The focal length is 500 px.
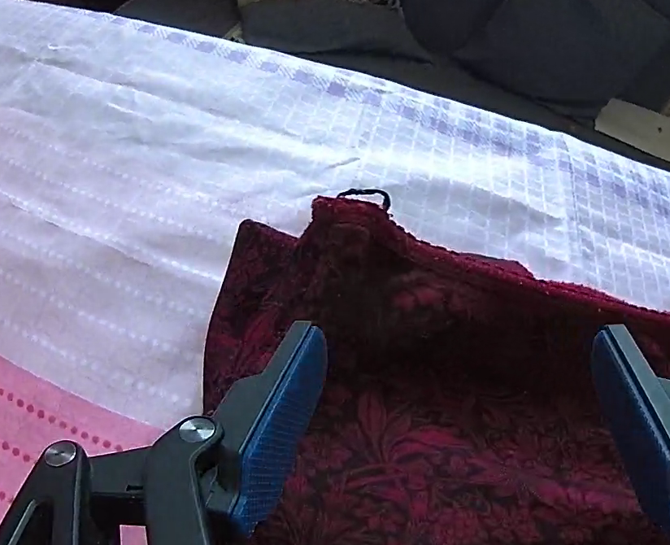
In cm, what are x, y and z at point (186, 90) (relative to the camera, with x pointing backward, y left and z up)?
(-29.8, 10.0, 11.0)

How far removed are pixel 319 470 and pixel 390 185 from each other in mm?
182

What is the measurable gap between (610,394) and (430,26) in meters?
1.062

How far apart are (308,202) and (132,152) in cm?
10.5

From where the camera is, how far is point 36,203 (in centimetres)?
22.9

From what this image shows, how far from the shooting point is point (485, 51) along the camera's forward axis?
93.5 cm

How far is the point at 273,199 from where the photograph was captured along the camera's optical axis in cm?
26.7

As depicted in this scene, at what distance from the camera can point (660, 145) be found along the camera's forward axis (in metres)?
0.964

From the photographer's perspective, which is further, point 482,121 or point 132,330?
point 482,121

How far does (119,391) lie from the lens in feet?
0.632

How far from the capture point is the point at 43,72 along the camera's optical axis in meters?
0.277

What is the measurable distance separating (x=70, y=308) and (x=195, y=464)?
16.2 centimetres

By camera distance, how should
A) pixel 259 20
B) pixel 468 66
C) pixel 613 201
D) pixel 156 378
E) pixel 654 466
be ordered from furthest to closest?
pixel 468 66
pixel 259 20
pixel 613 201
pixel 156 378
pixel 654 466

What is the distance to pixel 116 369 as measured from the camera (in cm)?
19.8

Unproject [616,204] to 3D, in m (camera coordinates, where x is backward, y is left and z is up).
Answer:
(-0.340, -0.214, 0.049)

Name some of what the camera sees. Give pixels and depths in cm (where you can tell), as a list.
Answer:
- dark red patterned garment (496, 471)
- pink-and-white cloth (47, 235): 22.1 cm

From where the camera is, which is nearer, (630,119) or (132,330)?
(132,330)

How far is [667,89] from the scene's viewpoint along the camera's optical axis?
3.202ft
